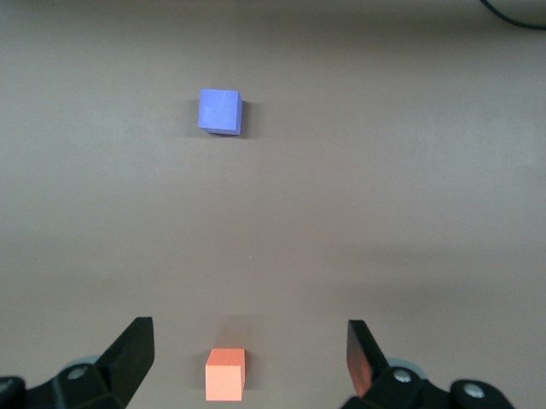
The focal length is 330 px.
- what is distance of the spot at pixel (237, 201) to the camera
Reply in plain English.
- The camera is 585 mm from the spot at pixel (237, 201).
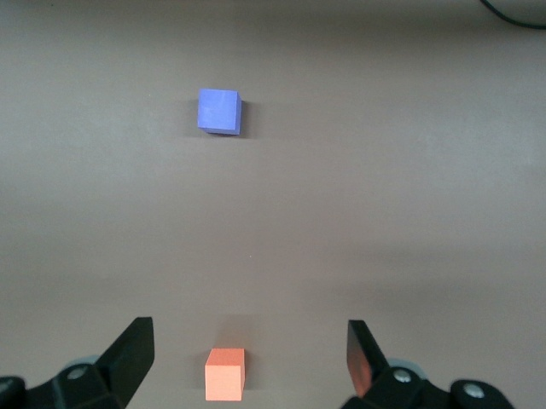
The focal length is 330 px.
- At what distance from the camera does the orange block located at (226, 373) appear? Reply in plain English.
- It's about 553 mm away.
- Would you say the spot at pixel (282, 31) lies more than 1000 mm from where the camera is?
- No.
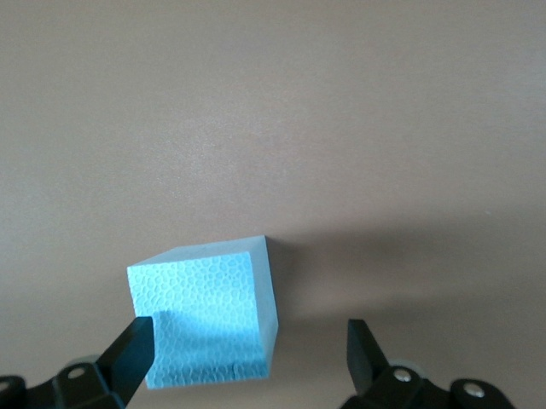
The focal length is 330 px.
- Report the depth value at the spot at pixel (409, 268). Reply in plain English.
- Its depth is about 199 mm.
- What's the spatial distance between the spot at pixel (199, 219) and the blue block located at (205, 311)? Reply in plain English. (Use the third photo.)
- Just about 79 mm.
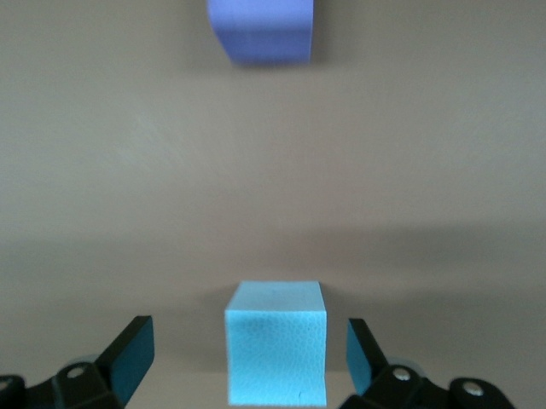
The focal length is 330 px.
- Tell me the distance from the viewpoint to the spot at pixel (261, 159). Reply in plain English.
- The spot at pixel (261, 159) sits about 250 mm away.
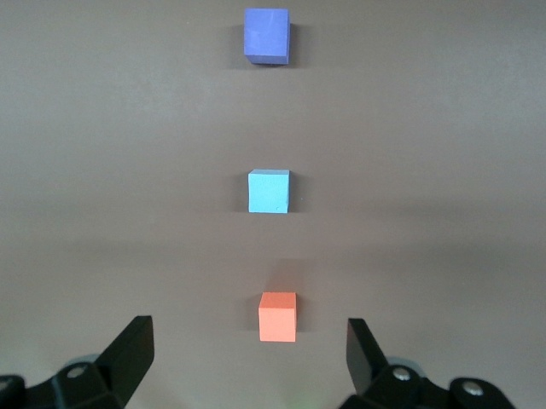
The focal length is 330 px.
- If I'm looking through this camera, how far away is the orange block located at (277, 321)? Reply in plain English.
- Roughly 552 mm from the viewpoint.
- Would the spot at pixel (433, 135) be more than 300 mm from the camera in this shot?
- Yes.
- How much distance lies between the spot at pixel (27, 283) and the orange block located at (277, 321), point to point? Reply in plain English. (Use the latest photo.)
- Roughly 506 mm.
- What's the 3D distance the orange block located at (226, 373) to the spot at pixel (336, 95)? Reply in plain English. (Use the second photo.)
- About 509 mm.
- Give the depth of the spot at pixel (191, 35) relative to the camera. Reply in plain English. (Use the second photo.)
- Roughly 560 mm.
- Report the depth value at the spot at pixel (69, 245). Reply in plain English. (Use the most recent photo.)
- Around 620 mm.
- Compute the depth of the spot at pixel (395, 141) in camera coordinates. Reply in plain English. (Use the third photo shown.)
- I'd say 198 mm.
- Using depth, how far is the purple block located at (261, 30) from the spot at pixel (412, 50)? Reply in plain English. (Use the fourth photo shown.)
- About 117 mm apart.
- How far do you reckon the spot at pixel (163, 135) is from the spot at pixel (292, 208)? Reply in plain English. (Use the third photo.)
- approx 96 mm
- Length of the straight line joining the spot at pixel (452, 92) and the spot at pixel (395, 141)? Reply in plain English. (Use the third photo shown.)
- That's roughly 43 mm.
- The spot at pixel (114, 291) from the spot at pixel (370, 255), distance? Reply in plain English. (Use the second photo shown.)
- About 471 mm.
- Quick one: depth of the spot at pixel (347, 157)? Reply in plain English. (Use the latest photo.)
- The spot at pixel (347, 157) sits about 539 mm away.
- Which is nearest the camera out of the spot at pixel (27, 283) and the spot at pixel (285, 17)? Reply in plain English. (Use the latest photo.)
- the spot at pixel (285, 17)
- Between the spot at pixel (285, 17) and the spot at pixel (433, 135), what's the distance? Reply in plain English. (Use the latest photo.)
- Roughly 288 mm.
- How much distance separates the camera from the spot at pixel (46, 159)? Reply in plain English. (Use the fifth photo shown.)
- I'd estimate 584 mm.
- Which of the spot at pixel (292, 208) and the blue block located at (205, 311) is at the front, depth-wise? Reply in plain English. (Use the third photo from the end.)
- Going with the blue block located at (205, 311).
